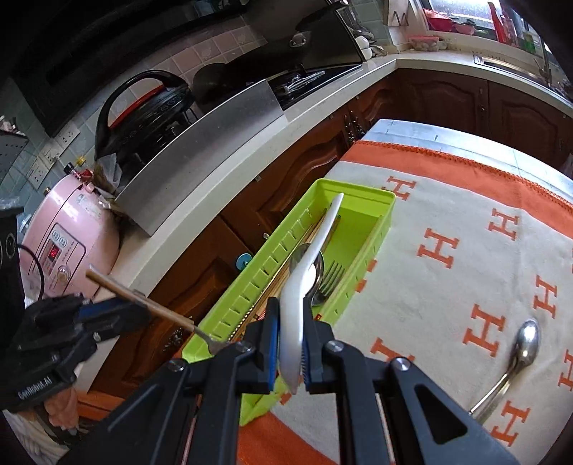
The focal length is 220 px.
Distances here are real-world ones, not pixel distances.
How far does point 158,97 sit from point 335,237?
0.461m

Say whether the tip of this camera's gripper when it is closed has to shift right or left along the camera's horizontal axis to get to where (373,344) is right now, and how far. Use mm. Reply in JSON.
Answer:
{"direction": "right", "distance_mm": 85}

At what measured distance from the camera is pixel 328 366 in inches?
2.93

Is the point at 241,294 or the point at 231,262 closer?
the point at 241,294

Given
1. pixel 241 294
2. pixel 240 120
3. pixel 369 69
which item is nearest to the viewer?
pixel 241 294

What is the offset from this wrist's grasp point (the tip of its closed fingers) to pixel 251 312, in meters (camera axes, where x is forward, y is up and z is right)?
(0.132, -0.045, -0.045)

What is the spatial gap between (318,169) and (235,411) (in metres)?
0.488

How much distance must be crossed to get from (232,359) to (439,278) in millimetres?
224

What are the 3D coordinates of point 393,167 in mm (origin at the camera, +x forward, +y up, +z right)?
(319, 132, 178)

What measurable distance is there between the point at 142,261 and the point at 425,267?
1.254ft

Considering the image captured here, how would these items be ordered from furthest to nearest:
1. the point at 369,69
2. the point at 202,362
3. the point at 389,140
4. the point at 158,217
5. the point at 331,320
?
the point at 369,69 → the point at 389,140 → the point at 158,217 → the point at 331,320 → the point at 202,362

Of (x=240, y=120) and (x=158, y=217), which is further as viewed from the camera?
(x=240, y=120)

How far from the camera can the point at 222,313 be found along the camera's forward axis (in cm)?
24.4

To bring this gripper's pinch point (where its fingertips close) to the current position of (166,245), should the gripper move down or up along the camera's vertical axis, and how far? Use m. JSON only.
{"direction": "up", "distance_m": 0.039}

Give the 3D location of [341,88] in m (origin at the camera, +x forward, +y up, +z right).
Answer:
(0.394, 0.363, 0.123)

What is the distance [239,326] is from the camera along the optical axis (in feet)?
0.850

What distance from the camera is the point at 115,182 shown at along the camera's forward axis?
31.7 cm

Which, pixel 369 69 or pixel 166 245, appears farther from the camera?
pixel 369 69

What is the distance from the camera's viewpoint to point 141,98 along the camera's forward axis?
31.4cm

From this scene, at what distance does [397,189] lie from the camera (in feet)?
0.950

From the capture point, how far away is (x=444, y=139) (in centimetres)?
31.7

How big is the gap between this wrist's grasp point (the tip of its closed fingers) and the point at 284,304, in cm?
3.0

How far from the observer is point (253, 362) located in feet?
0.248

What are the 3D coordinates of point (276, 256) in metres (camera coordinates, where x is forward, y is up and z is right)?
(0.280, -0.012, -0.014)

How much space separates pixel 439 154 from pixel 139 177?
49.4 cm

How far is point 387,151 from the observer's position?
1.141ft

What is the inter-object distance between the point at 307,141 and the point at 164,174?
0.286 meters
